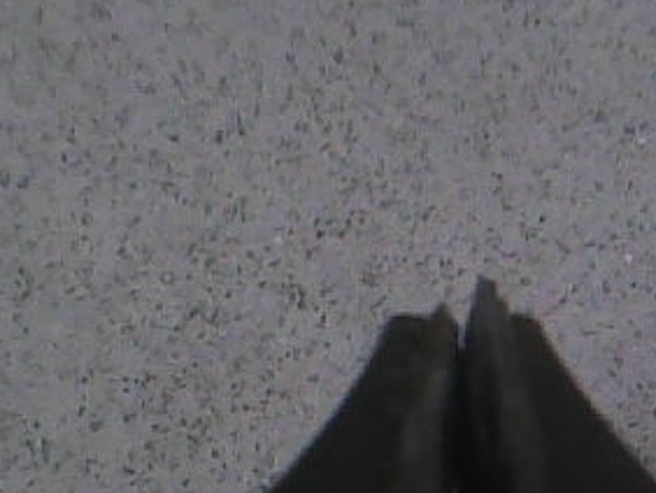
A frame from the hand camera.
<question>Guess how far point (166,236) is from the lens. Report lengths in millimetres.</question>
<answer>339 mm from the camera.</answer>
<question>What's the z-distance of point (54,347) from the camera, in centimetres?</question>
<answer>Approximately 32.7 cm.</answer>
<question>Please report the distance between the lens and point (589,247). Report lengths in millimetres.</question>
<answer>304 mm or so.</answer>
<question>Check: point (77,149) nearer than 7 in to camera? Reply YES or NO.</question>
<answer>NO</answer>
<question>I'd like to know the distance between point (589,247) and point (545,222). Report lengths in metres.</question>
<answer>Roughly 0.015 m in a straight line.</answer>
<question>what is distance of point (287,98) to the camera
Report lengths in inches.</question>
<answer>It's about 14.1 in away.</answer>
